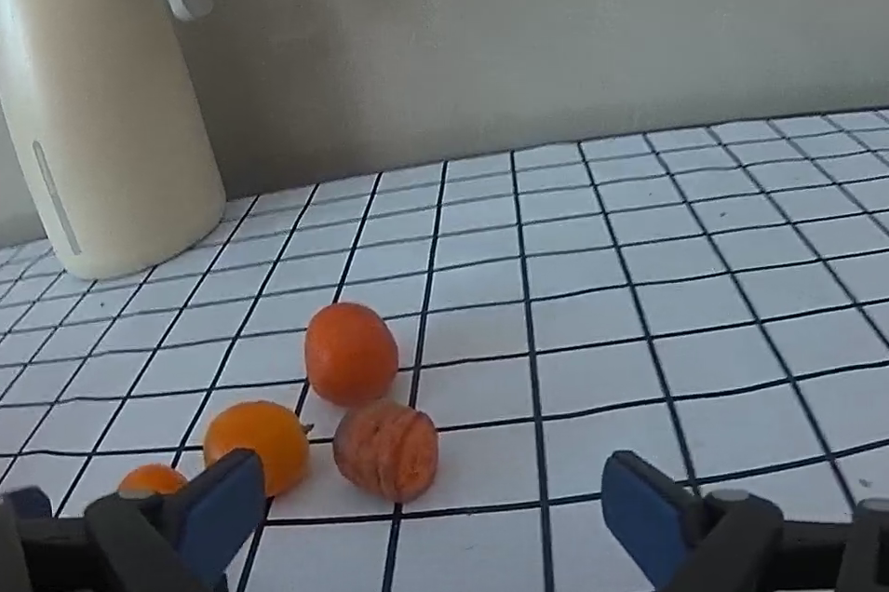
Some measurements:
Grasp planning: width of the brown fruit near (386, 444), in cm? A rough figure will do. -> 3 cm
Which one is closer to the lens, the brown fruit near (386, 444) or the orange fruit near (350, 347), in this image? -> The brown fruit
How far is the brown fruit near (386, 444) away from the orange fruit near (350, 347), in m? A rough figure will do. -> 0.05 m
